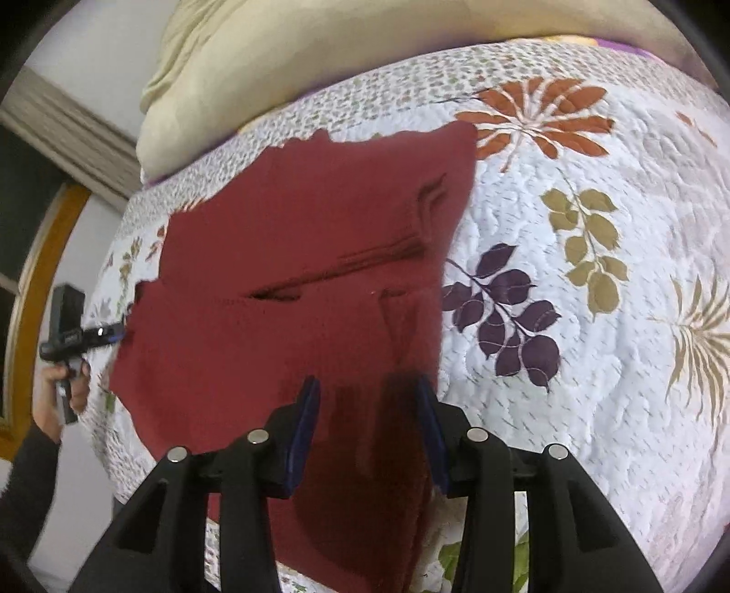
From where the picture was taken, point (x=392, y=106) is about 29.0 centimetres away.
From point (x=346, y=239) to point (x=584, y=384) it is 18.5 centimetres.
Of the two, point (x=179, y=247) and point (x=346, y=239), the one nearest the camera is point (x=346, y=239).
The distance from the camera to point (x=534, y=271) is 14.3 centimetres.
